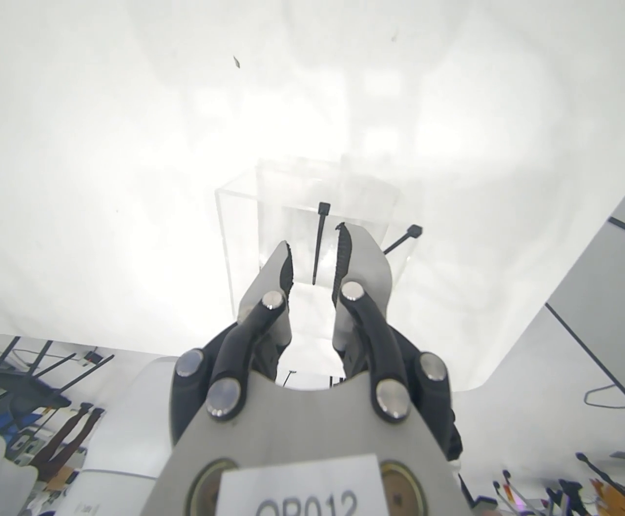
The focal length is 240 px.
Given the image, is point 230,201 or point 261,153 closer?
point 261,153

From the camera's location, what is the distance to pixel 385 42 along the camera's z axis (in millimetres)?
91

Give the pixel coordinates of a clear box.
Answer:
(235, 219)

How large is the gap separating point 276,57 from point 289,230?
90 millimetres

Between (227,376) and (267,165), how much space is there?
10.6cm

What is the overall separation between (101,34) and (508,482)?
162.13 inches

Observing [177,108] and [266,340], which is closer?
[266,340]

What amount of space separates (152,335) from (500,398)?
2.150 meters

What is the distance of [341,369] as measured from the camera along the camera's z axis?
9.50 inches

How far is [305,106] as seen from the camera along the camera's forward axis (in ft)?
0.355

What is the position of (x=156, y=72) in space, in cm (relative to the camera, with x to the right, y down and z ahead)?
(-8.0, -8.7, 10.9)

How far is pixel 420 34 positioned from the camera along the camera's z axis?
0.088m

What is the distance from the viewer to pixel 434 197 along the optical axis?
12.5 cm

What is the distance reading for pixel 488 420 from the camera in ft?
5.719

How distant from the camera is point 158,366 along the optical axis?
19.63 inches

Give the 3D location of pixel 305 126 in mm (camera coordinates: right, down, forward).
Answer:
(-5, -62, 113)

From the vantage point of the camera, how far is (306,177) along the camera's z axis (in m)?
0.128
